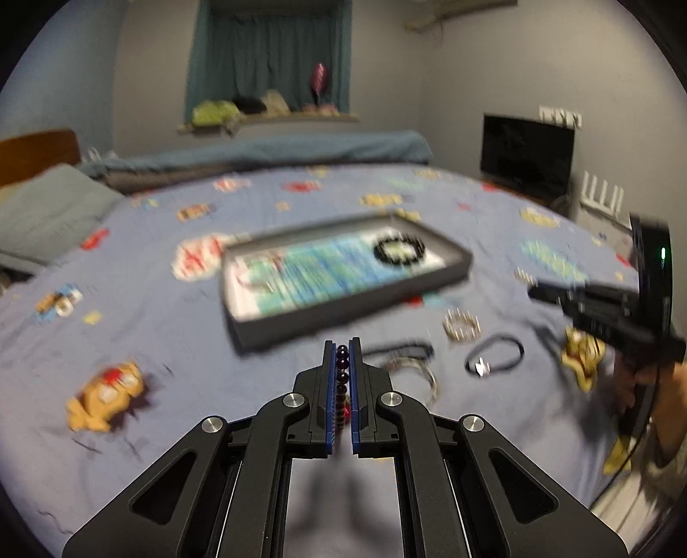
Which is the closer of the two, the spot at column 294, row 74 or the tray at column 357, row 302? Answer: Between the spot at column 294, row 74 and the tray at column 357, row 302, the lens is nearest to the tray at column 357, row 302.
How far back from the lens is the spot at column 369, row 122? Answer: The estimated depth of the spot at column 369, row 122 from the camera is 86.5 inches.
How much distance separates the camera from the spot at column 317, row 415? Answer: Measured from the camera, the spot at column 317, row 415 is 2.9 inches away.
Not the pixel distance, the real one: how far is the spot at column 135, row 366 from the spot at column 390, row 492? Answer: The spot at column 135, row 366 and the spot at column 390, row 492 are 9.7 inches apart.
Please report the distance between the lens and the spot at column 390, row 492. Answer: The camera's distance to the spot at column 390, row 492 comes out to 4.8 inches.
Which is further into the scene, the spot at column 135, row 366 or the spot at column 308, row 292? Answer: In terms of distance to the camera, between the spot at column 135, row 366 and the spot at column 308, row 292 the larger belongs to the spot at column 308, row 292.
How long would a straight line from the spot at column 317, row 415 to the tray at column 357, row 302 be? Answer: The segment joining the spot at column 317, row 415 and the tray at column 357, row 302 has a length of 7.2 inches.
